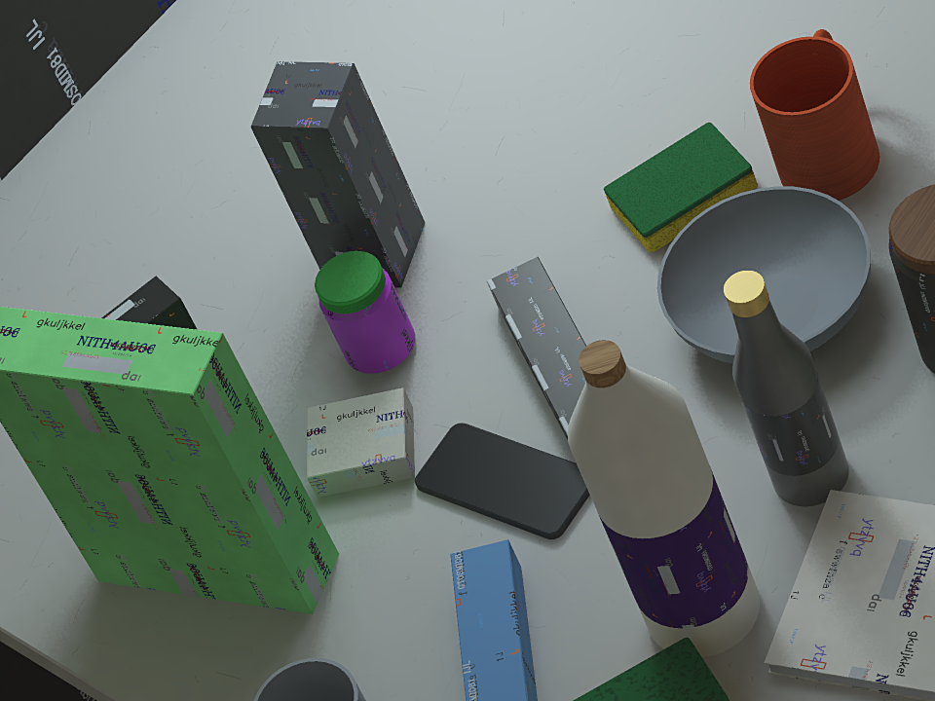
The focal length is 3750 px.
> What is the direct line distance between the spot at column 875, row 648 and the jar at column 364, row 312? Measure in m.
around 0.53 metres
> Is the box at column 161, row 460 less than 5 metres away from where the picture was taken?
yes
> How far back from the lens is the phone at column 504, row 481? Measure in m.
around 2.95 metres
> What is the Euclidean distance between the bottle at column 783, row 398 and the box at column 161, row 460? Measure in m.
around 0.47 metres
